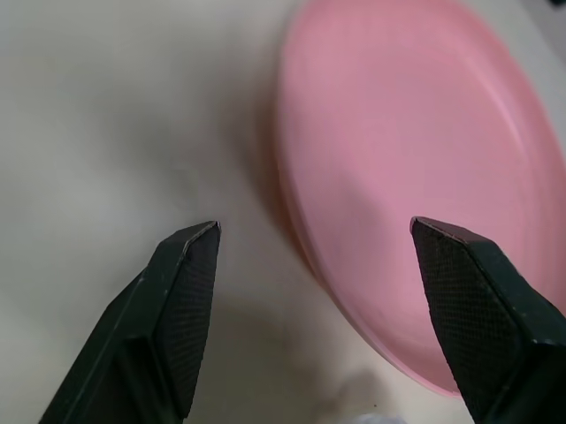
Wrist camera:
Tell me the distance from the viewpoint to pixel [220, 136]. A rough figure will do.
12 cm
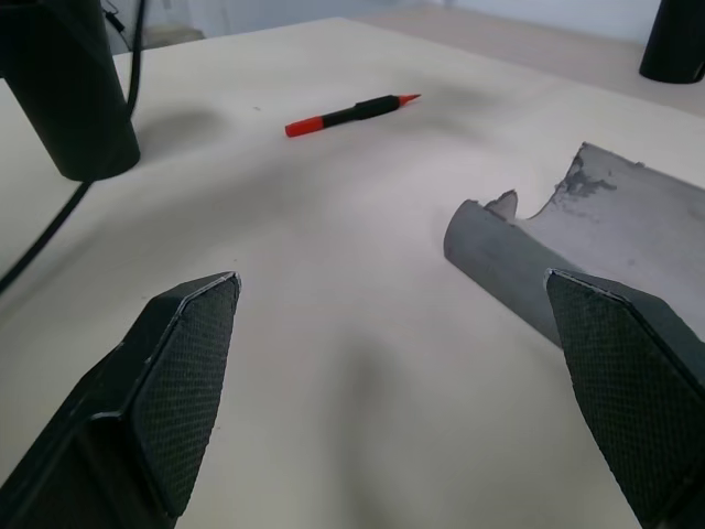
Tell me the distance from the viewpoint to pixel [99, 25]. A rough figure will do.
27 cm
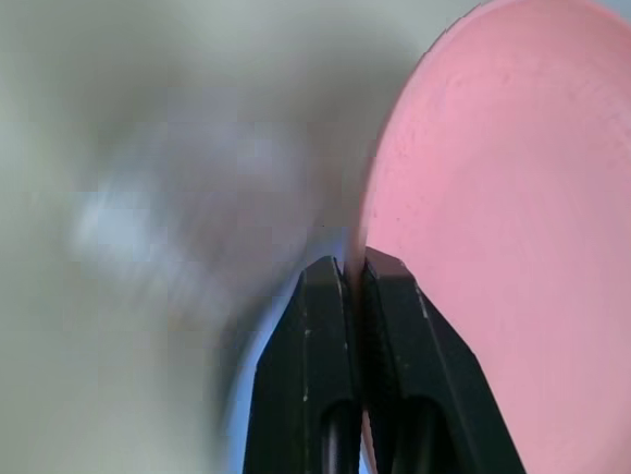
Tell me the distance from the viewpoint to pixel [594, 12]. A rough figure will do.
15 cm
